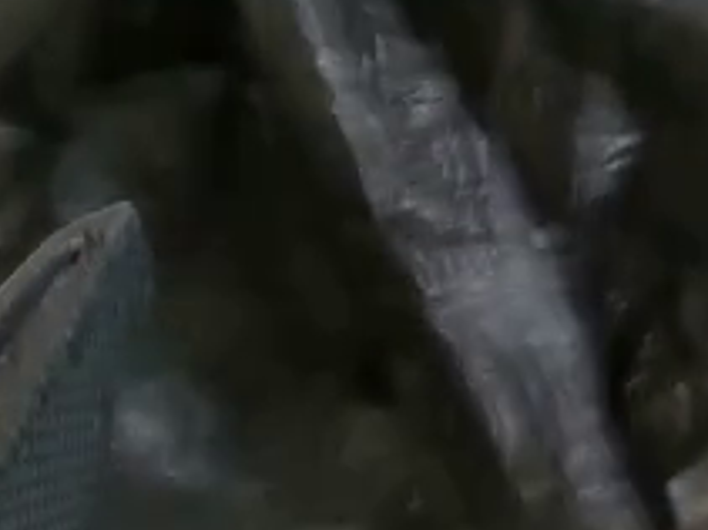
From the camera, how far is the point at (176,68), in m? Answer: 0.195 meters
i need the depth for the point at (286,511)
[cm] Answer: 19.8 centimeters
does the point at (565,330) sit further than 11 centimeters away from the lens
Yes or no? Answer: yes
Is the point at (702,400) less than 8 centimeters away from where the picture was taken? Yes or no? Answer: no
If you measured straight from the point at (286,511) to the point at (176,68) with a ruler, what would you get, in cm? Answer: 8.1 centimeters
